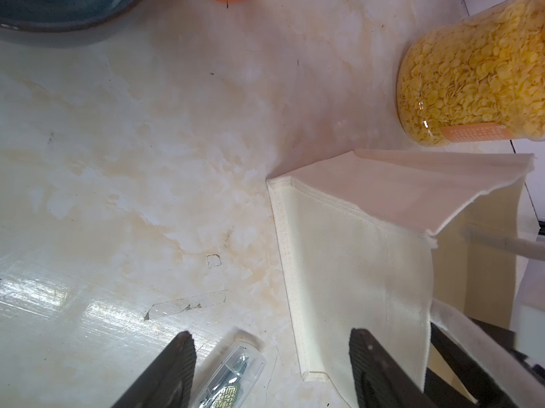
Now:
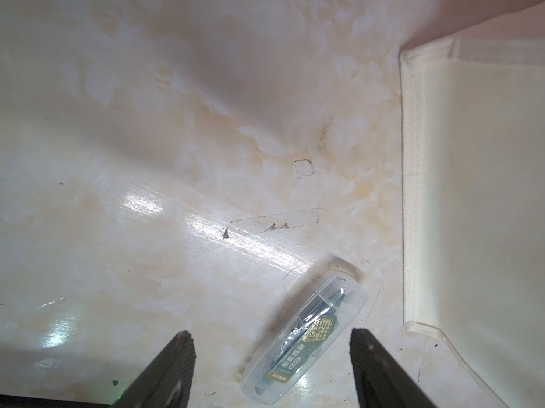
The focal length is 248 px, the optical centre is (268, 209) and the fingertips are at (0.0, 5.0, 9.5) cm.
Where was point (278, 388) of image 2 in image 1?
out of view
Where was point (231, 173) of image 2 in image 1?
[157, 266]
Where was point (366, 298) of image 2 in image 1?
[264, 363]
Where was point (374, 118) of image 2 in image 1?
[262, 227]
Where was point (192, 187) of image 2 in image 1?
[122, 278]
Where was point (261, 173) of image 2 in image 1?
[180, 265]
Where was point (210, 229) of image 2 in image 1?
[133, 312]
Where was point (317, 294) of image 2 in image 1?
[224, 364]
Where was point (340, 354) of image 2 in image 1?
out of view
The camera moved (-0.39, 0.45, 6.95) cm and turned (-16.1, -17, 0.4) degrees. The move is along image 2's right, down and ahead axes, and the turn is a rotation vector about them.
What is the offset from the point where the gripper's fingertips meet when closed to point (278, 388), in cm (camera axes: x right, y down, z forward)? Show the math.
Same point in image 1: out of view, so can't triangulate
Depth ~ 21.0 cm
Right of the camera ~ 0.8 cm
Down from the camera ~ 14.3 cm
From the fingertips = (right, down, depth) - fingertips = (0.8, 14.3, 21.0) - (0.0, 5.0, 9.5) = (0.8, 9.3, 11.5) cm
Between the fingers? no
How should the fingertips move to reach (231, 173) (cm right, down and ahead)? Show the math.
Same point in image 1: (157, 266)
Lens distortion: small, but non-square pixels can throw off triangulation
Depth ~ 15.1 cm
Right of the camera ~ -2.3 cm
Down from the camera ~ -2.0 cm
From the fingertips = (right, down, depth) - fingertips = (-2.3, -2.0, 15.1) - (0.0, 5.0, 9.5) = (-2.3, -7.0, 5.6) cm
Between the fingers? no
